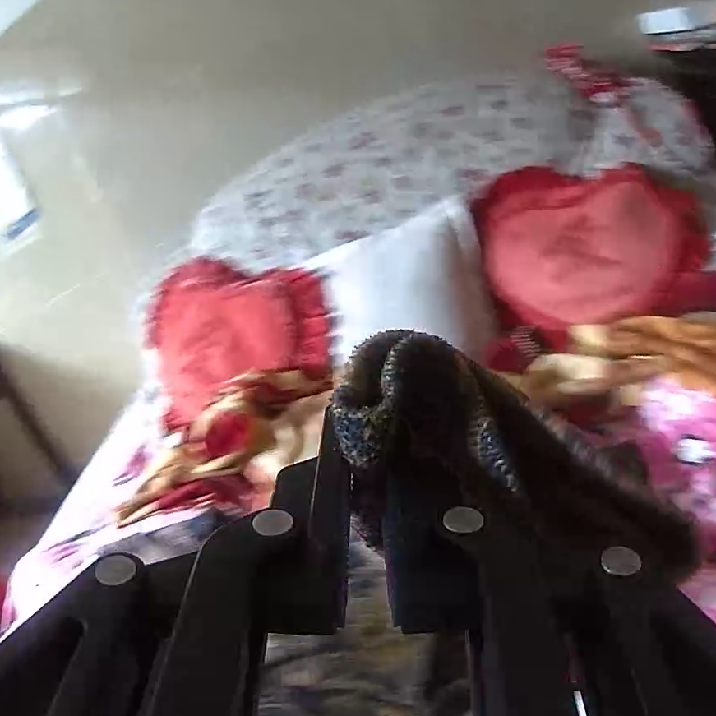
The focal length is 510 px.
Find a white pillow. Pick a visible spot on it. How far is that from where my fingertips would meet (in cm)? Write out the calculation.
Where the fingertips would meet: pixel (354, 427), depth ≈ 12.9 cm
White pillow: pixel (418, 274), depth ≈ 84.6 cm
Forward = object depth - fingertip depth = 84.6 - 12.9 = 71.7 cm
Right of the fingertips ≈ 11.2 cm
Down from the fingertips ≈ -6.0 cm
Total distance = √(forward² + right² + down²) = √(71.7² + 11.2² + (-6.0)²) = 72.8 cm
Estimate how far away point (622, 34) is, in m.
1.04
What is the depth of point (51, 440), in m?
1.74
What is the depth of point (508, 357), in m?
0.79
